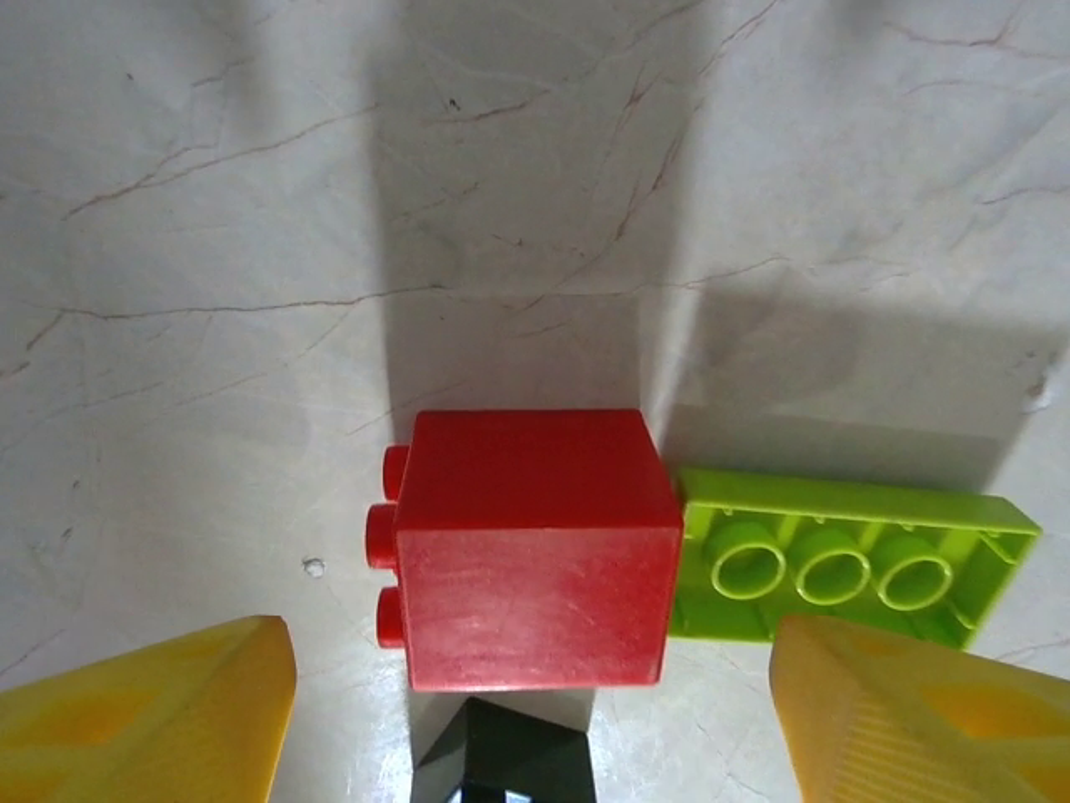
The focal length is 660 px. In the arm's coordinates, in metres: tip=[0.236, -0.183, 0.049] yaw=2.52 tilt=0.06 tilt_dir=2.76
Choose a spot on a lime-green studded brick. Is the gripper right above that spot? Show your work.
Lime-green studded brick: pixel (853, 559)
Where the gripper would land: (530, 642)
Offset right in the picture ≈ 0.059 m
Offset up in the picture ≈ -0.005 m (as if seen from straight overhead; perspective puts the point's pixel above the landing spot)
Picture right, in the arm's axes = (cos(yaw), sin(yaw)) = (cos(2.52), sin(2.52)) = (-0.813, 0.582)
Picture up, in the arm's axes = (-sin(yaw), cos(yaw)) = (-0.582, -0.813)
Move = offset right * picture right + offset up * picture up = 0.059 * (-0.813, 0.582) + (-0.005) * (-0.582, -0.813) = (-0.045, 0.038) m
Goal = tip + move = (0.236, -0.183) + (-0.045, 0.038) = (0.191, -0.145) m
Length of the move = sqrt((-0.045)^2 + 0.038^2) = 0.059 m
Lined up (within 0.02 m)? 0.059 >= 0.02, so no
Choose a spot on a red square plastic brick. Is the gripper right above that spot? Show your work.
Red square plastic brick: pixel (535, 567)
Where the gripper would land: (530, 642)
Offset right in the picture ≈ 0.001 m
Offset up in the picture ≈ 0.013 m
Picture right, in the arm's axes = (cos(yaw), sin(yaw)) = (cos(2.52), sin(2.52)) = (-0.813, 0.582)
Picture up, in the arm's axes = (-sin(yaw), cos(yaw)) = (-0.582, -0.813)
Move = offset right * picture right + offset up * picture up = 0.001 * (-0.813, 0.582) + 0.013 * (-0.582, -0.813) = (-0.008, -0.010) m
Goal = tip + move = (0.236, -0.183) + (-0.008, -0.010) = (0.228, -0.193) m
Length of the move = sqrt((-0.008)^2 + (-0.010)^2) = 0.013 m
Lined up (within 0.02 m)? 0.013 < 0.02, so yes
